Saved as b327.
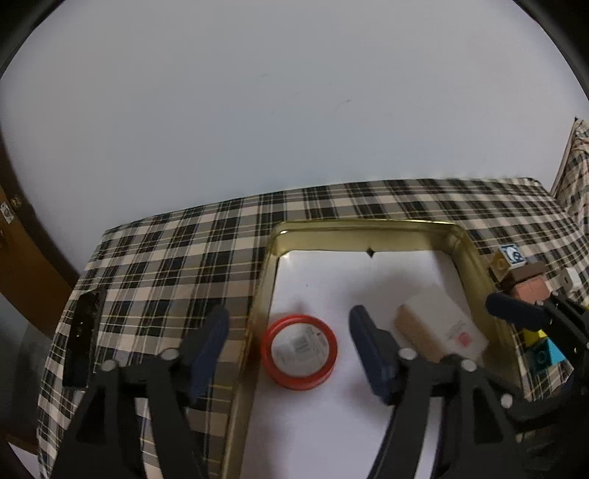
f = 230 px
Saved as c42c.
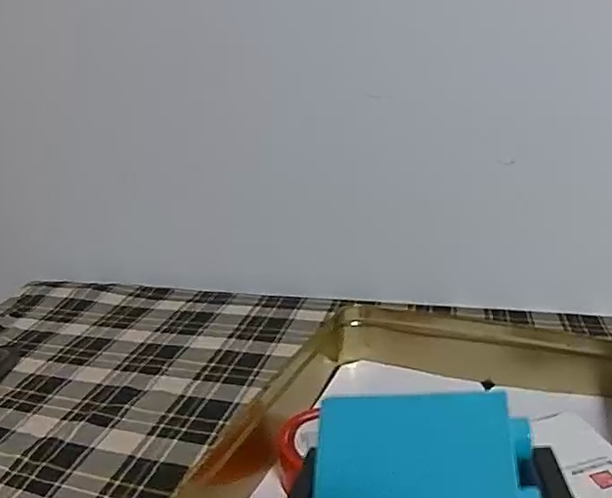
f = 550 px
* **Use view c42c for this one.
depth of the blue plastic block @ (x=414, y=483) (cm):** 10
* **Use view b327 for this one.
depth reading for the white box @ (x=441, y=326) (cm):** 14
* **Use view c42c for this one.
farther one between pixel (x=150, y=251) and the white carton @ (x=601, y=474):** pixel (x=150, y=251)
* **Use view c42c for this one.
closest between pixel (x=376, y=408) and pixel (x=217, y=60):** pixel (x=376, y=408)
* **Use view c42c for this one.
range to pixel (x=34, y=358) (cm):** 41
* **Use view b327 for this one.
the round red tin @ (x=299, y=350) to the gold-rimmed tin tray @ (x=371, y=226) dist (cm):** 14
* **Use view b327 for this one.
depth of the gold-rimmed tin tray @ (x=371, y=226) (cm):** 21
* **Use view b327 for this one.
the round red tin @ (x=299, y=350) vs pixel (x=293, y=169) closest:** round red tin @ (x=299, y=350)
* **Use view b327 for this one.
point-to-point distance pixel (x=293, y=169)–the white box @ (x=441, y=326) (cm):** 30
